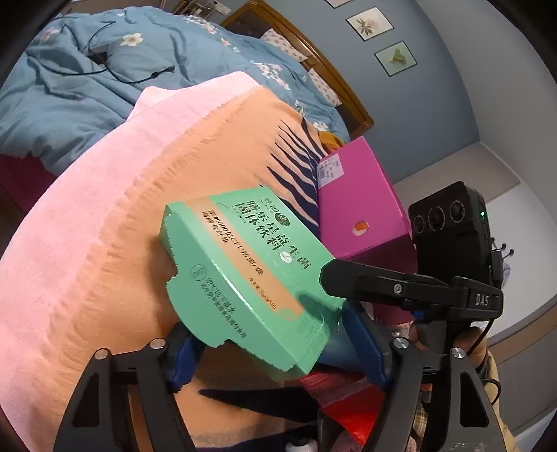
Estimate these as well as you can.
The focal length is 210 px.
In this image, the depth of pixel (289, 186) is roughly 25.4 cm.
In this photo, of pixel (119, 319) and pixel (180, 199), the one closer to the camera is pixel (119, 319).
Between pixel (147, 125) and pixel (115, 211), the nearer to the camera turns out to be pixel (115, 211).
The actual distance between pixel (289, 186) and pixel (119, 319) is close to 22.5 cm.
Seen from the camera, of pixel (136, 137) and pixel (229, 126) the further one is pixel (229, 126).
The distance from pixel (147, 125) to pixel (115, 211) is 8.4 cm.
